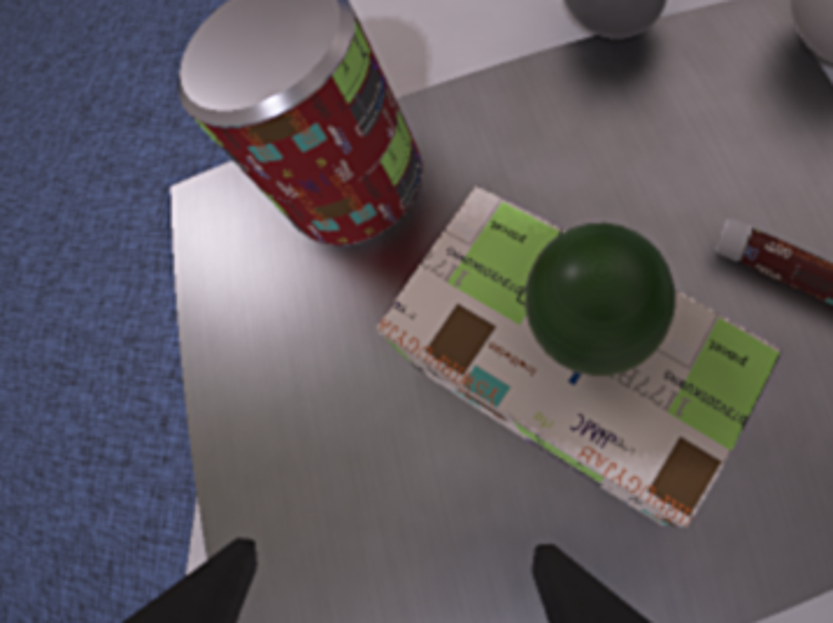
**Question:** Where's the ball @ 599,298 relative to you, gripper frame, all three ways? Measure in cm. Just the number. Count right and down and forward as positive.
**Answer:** 5.2, -3.4, 6.2

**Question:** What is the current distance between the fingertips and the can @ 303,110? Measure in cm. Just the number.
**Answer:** 15.4

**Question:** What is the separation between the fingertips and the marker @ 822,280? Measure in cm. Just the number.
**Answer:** 21.7

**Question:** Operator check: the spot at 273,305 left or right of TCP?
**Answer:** left

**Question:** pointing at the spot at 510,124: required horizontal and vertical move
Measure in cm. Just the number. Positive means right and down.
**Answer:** 5.5, -9.0

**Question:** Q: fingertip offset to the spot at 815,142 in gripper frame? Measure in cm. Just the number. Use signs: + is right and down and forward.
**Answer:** 20.3, -8.9, 17.2

